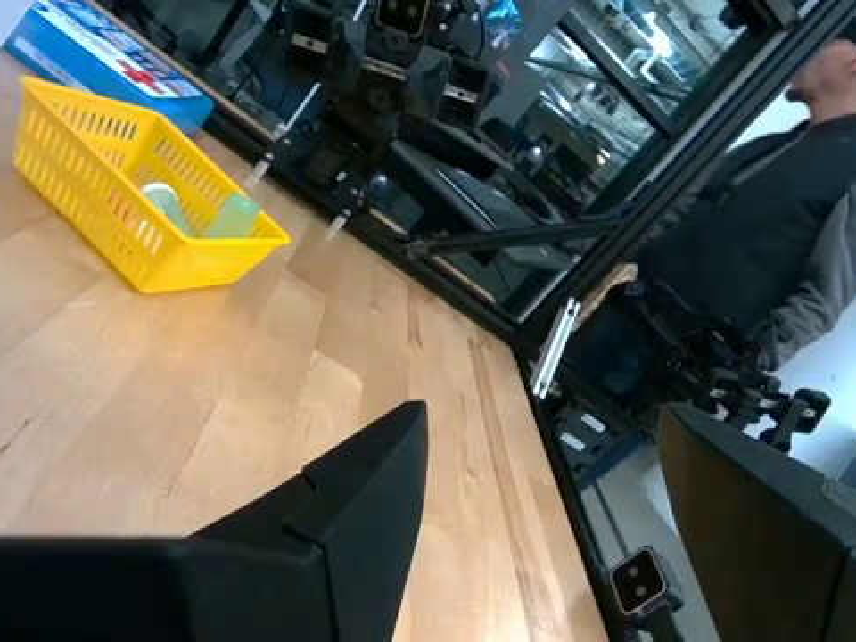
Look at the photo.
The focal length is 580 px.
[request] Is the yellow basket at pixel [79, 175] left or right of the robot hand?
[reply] Left.
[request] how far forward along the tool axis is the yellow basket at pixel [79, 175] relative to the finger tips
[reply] 11.5 inches.
